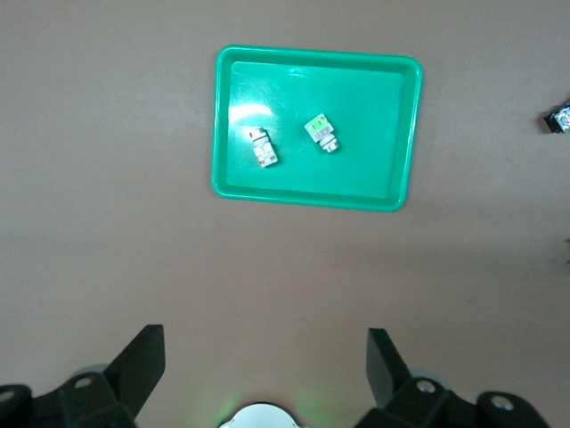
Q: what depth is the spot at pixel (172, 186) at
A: 633 mm
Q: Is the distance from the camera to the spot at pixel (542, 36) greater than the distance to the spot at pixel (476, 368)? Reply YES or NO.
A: NO
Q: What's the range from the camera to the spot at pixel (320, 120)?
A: 572 mm
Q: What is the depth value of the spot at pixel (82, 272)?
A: 675 mm
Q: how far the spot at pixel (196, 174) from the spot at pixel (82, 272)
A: 307 mm
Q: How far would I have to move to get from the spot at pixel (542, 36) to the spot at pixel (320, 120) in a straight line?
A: 381 mm
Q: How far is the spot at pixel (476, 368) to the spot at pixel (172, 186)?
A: 684 mm
